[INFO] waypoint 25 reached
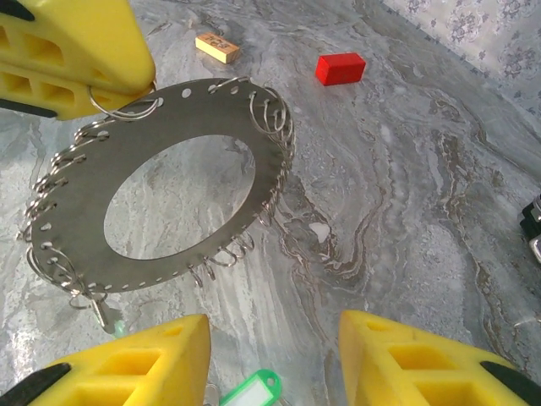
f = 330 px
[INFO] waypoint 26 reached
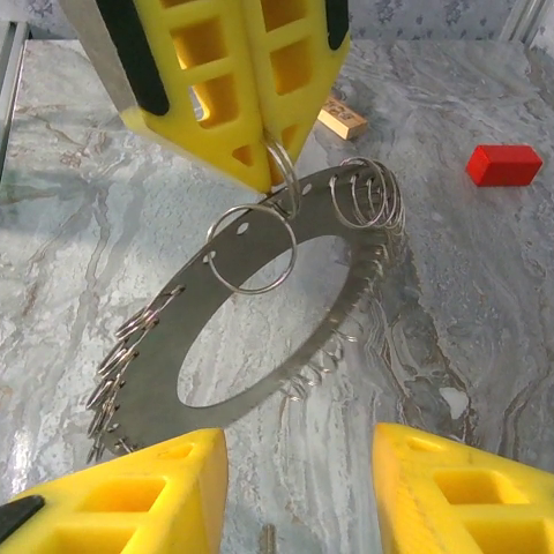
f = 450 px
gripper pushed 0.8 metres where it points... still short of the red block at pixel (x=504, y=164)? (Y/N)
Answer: N
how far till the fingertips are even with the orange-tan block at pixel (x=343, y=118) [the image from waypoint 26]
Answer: 0.427 metres.
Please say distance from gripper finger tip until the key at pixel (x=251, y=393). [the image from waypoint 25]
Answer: The fingertips are 0.155 metres from the key at pixel (x=251, y=393).
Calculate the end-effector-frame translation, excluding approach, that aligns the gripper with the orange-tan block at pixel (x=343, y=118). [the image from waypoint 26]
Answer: 0.050 metres to the right and 0.022 metres up to line up with the orange-tan block at pixel (x=343, y=118).
